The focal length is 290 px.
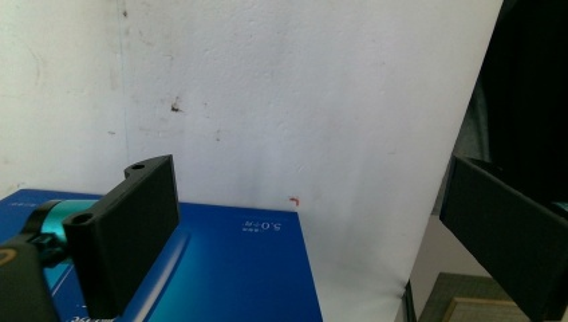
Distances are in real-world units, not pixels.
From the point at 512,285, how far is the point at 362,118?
0.658ft

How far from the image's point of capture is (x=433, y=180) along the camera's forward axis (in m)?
0.289

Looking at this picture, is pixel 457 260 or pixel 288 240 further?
pixel 457 260

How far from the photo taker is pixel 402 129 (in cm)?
26.7

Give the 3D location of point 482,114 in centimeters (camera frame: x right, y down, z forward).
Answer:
(26.9, -6.3, 39.0)

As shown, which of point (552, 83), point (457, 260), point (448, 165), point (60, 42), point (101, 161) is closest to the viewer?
point (60, 42)

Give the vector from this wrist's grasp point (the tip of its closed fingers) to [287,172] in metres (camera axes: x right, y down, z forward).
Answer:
(-0.007, 0.003, 0.158)

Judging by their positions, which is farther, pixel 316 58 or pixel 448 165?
pixel 448 165

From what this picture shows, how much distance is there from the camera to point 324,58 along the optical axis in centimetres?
23.9

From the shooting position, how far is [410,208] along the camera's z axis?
11.76 inches

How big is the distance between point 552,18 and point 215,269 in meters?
0.420

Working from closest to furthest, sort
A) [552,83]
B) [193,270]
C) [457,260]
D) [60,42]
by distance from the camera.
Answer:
[193,270] → [60,42] → [552,83] → [457,260]

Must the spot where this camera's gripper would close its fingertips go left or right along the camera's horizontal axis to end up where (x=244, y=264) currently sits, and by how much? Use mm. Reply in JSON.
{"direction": "left", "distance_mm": 38}

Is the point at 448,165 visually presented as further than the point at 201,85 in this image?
Yes

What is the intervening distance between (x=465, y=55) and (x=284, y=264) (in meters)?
0.232

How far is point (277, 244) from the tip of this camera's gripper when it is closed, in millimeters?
135

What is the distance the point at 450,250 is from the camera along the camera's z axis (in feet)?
3.736

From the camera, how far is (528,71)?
0.336 meters

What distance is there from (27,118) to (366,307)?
386 mm

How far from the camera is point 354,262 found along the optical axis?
0.317m

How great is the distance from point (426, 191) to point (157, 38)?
281 millimetres

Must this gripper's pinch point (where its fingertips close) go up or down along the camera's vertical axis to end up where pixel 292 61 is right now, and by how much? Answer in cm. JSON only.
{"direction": "up", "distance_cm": 8.9}

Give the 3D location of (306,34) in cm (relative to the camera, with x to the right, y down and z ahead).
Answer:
(1.7, -10.1, 23.2)

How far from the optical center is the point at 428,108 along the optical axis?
263 mm

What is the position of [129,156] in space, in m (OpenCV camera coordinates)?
(-0.135, -0.004, 0.252)

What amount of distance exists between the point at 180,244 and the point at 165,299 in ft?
0.163

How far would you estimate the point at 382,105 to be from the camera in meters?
0.258
